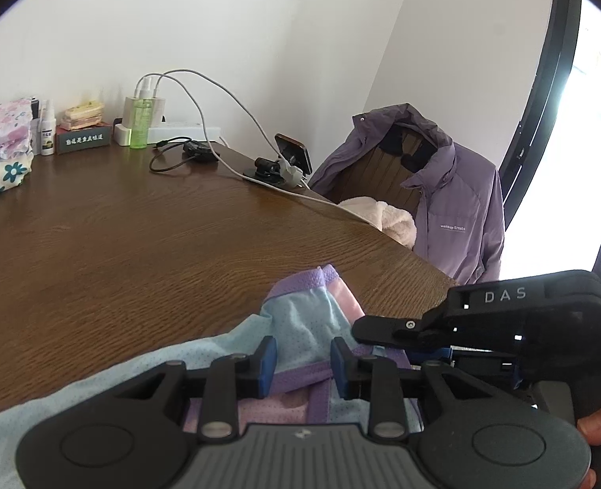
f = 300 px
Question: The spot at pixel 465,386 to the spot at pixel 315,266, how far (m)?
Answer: roughly 0.202 m

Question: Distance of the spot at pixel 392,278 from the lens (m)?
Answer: Approximately 0.295 m.

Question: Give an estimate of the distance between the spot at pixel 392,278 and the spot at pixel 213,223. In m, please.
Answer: Approximately 0.191 m.

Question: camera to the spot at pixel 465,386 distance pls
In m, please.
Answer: It's about 0.071 m away.

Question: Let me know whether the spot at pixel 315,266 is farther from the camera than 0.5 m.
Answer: nope

